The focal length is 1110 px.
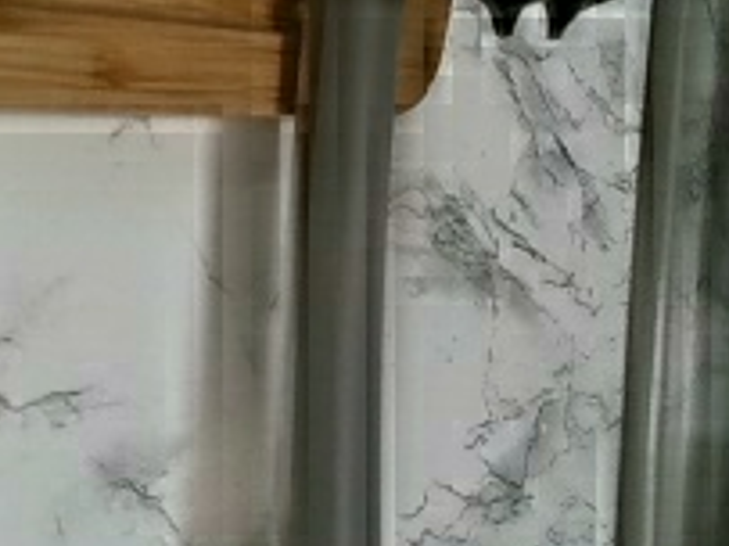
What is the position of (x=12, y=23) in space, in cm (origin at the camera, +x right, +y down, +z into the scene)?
(-5.0, -3.5, 15.5)

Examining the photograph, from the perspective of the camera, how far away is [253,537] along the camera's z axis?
0.220m

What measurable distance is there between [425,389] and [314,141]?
88 millimetres

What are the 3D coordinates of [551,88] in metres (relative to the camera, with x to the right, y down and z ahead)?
(0.048, -0.048, 0.284)

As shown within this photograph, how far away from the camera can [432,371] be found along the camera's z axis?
257mm

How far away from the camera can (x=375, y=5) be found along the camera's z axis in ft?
0.612

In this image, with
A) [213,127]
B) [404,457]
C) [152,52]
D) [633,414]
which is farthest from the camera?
[633,414]

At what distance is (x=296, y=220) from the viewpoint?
187 millimetres

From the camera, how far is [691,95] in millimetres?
324

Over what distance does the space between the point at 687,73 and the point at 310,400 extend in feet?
0.628

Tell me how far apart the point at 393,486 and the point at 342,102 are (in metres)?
0.101

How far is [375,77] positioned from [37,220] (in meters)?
0.061

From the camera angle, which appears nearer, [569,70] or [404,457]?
[404,457]

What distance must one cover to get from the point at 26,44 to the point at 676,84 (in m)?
0.217

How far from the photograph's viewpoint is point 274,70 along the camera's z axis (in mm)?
191

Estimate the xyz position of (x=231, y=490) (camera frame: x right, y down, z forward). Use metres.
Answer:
(-0.026, 0.042, 0.216)

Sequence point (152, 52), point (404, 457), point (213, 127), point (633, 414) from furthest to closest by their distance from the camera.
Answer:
1. point (633, 414)
2. point (404, 457)
3. point (213, 127)
4. point (152, 52)

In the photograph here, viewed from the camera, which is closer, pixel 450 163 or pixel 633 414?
pixel 450 163

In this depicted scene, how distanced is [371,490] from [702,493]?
6.85 inches

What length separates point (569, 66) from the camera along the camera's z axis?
0.946 ft

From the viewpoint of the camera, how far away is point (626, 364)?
31.9 cm

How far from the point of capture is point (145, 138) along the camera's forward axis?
7.65 inches
